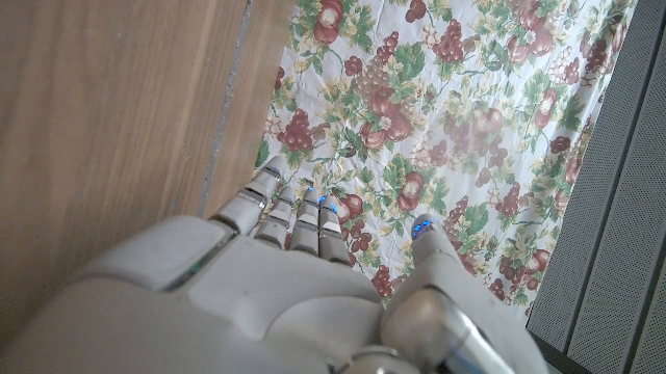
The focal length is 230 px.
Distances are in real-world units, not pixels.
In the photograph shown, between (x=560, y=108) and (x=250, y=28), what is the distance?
0.790 m

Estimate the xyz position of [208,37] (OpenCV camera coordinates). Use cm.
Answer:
(-11.1, -12.6, 20.1)

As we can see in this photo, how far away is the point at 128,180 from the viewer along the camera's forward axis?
0.490 feet

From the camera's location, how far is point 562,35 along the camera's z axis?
1.971 feet

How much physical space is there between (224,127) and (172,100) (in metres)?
0.119

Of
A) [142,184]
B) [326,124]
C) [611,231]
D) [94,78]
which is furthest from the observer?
[611,231]

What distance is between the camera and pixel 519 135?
24.57 inches

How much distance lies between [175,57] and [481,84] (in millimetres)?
663

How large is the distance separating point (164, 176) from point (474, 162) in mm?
662

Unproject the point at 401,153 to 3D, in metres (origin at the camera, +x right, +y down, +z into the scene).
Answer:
(0.161, -0.098, 0.585)

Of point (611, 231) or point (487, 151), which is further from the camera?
point (611, 231)

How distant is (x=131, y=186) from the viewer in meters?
0.154

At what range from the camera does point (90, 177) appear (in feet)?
0.401

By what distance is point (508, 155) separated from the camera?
62.7cm

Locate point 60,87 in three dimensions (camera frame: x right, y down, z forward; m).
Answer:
(-0.116, -0.042, 0.098)

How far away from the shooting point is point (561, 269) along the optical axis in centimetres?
116.5

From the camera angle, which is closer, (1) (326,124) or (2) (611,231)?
(1) (326,124)

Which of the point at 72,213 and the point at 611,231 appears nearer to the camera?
the point at 72,213

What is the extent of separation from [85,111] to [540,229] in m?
0.897

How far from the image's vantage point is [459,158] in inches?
23.94

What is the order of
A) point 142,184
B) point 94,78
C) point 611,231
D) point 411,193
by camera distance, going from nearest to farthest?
point 94,78 → point 142,184 → point 411,193 → point 611,231

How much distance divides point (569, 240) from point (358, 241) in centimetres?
123.2

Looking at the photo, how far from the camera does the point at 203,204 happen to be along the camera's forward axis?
0.941ft
